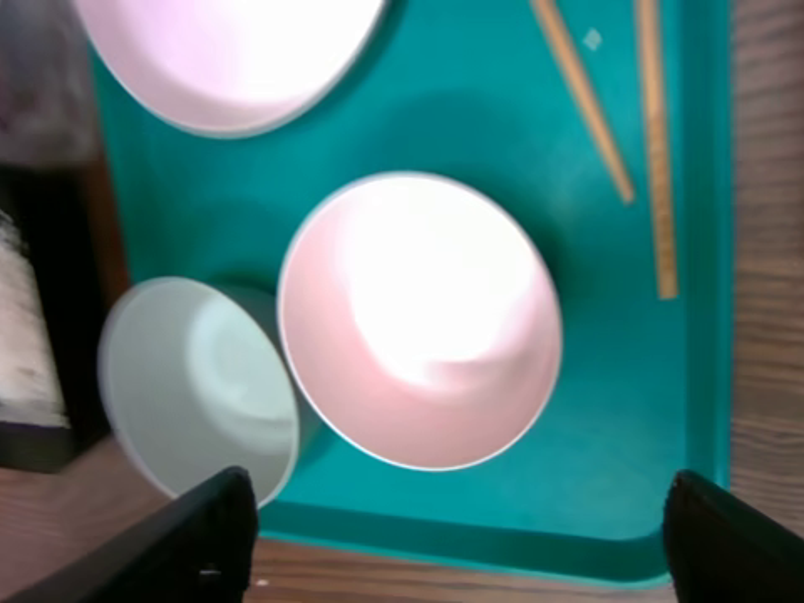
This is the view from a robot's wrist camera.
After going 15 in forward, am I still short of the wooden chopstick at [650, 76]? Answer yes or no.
no
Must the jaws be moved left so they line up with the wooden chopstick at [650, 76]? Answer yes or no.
no
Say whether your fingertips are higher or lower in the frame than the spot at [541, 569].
higher
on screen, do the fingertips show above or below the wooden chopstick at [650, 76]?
below
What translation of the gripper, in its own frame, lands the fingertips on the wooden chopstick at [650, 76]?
2.9 in to the right, 2.5 in up, 6.1 in forward
